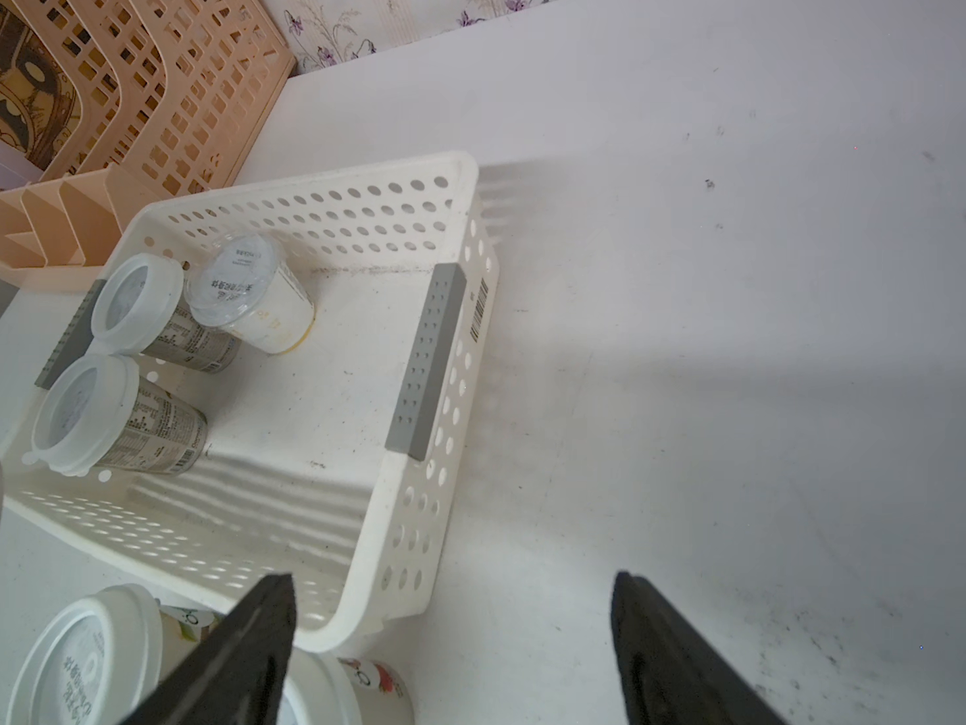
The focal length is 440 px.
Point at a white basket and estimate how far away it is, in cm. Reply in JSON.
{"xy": [297, 499], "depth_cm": 27.5}
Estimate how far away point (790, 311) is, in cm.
21.1
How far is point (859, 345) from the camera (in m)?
0.194
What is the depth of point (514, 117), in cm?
35.3
